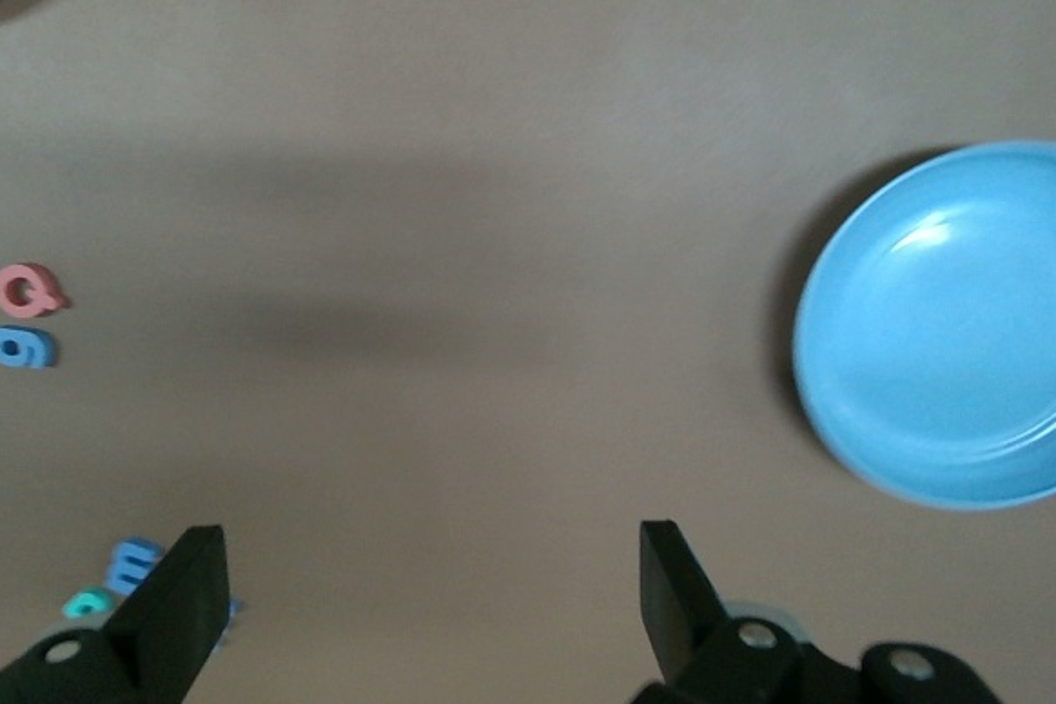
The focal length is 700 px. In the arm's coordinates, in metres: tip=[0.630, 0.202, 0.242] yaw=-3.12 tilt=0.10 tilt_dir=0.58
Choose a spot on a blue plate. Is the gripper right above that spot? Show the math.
Blue plate: at (926, 320)
Spot straight below the gripper: (494, 308)
Error right in the image ~ 0.239 m
Error up in the image ~ -0.004 m
Image right, in the arm's axes = (cos(yaw), sin(yaw)) = (cos(-3.12), sin(-3.12)) = (-1.000, -0.022)
Image up, in the arm's axes = (-sin(yaw), cos(yaw)) = (0.022, -1.000)
Move = error right * image right + error up * image up = 0.239 * (-1.000, -0.022) + (-0.004) * (0.022, -1.000) = (-0.239, -0.001) m
Goal = tip + move = (0.630, 0.202) + (-0.239, -0.001) = (0.391, 0.201) m
Length of the move = sqrt((-0.239)**2 + (-0.001)**2) = 0.239 m
Lined up (within 0.02 m)? 0.239 >= 0.02, so no
